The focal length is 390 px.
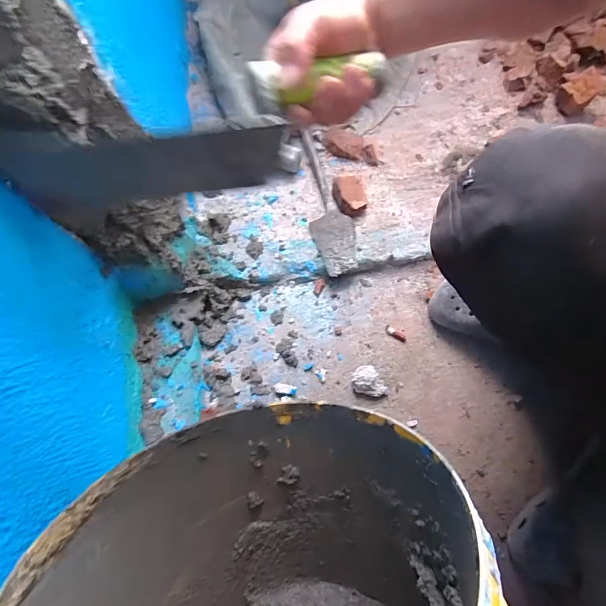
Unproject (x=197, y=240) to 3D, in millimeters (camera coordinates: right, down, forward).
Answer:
(-170, -96, 692)

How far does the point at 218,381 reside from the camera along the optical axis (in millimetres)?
632

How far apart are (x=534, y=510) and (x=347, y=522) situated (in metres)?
0.30

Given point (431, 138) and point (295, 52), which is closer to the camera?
point (295, 52)

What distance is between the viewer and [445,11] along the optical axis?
37.1 cm

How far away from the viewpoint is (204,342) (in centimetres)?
65.7

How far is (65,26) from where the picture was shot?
40.7 centimetres

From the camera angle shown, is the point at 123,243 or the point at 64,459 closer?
the point at 64,459

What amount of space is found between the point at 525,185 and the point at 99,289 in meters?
0.50

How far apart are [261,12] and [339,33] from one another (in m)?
0.69

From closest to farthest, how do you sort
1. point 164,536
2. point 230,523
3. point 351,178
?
point 164,536 → point 230,523 → point 351,178

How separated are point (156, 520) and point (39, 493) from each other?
0.341 ft

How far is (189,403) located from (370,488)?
0.32 meters

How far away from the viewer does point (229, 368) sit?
0.64m

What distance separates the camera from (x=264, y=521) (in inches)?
17.13

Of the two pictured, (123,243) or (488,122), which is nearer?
(123,243)

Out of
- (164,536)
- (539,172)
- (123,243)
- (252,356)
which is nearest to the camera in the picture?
(539,172)

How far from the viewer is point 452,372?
0.62 meters

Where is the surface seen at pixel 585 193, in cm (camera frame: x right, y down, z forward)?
(15.3, -5.8, 20.7)

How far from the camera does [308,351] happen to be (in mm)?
647

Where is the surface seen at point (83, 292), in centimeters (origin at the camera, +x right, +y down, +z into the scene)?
(-25.7, -0.7, 50.2)

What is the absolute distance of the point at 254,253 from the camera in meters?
0.71

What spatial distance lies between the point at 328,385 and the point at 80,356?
336mm
